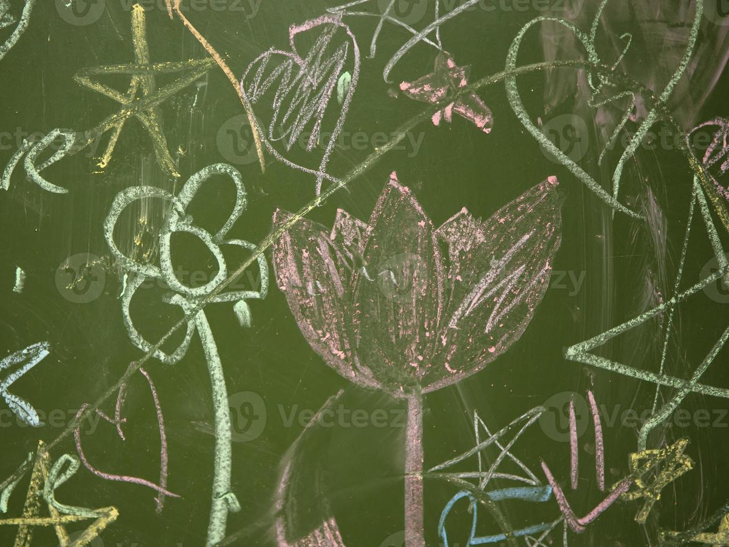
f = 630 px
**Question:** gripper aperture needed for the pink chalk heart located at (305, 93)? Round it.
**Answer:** 12 cm.

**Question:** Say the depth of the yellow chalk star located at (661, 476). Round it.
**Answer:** 68 cm.

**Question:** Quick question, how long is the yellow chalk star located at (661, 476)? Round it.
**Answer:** 10 cm.

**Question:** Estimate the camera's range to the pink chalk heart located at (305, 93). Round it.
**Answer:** 65 cm.

